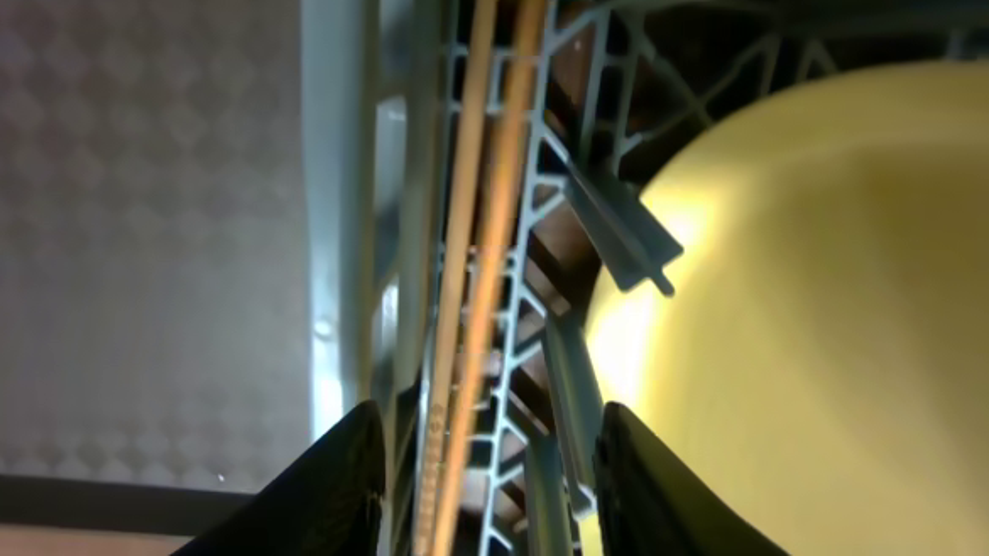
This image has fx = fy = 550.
- the yellow plate @ (829, 288) lateral position vs fingertips: 4.6 inches right
- in-plane offset from the gripper axis to the wooden chopsticks @ (491, 201): 0.1 inches right and 0.5 inches up
- the wooden chopsticks @ (491, 201) forward offset from the gripper tips along the gripper's axis: 3.7 inches
